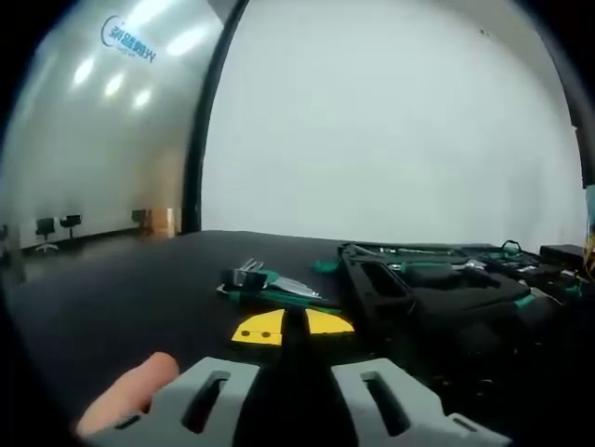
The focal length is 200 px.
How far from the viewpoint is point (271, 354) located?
67mm

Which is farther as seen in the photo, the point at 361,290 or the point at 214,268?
the point at 214,268

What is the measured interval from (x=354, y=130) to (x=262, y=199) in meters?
0.383

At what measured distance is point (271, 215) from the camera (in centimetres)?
64.2

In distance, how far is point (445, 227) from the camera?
0.581 metres

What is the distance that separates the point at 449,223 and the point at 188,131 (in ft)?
3.337

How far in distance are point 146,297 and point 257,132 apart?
605 mm

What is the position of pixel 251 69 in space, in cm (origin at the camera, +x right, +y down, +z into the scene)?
(-20.0, -61.6, 59.1)

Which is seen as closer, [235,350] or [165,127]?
[235,350]

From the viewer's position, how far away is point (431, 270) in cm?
21.2

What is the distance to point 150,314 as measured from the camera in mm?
131

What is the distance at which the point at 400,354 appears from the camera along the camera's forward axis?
0.243 feet

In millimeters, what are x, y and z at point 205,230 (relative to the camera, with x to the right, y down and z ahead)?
(-341, 24, 646)

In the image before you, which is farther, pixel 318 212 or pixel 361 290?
pixel 318 212

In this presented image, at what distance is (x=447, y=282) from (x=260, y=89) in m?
0.775

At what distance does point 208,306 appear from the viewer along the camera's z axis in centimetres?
17.2

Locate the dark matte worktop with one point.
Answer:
[121, 289]

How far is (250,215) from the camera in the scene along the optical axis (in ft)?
2.126
